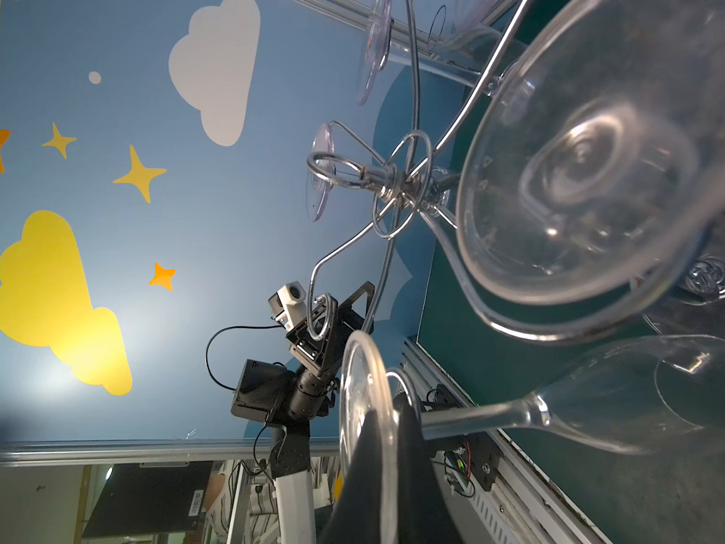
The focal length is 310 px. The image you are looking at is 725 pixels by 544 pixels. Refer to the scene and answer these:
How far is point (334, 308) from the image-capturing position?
386 millimetres

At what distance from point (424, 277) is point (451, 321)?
0.688ft

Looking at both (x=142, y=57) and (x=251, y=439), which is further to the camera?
(x=251, y=439)

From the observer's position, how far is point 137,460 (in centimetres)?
75.7

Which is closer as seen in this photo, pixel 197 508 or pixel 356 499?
pixel 356 499

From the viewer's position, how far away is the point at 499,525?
479 millimetres

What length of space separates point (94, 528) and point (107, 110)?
0.86m

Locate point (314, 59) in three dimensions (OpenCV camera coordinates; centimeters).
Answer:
(-11.4, -47.9, 70.7)

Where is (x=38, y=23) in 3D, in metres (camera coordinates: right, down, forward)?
(-0.617, -0.445, 0.592)

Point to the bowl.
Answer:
(679, 391)

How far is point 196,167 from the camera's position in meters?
0.70

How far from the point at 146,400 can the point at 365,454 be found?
877 mm

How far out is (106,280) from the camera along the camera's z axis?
699 mm

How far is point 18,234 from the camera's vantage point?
651 millimetres

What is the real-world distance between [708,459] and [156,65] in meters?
1.00

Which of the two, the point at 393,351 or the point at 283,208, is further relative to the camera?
the point at 393,351

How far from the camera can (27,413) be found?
71.2 centimetres

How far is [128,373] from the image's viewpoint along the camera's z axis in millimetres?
742
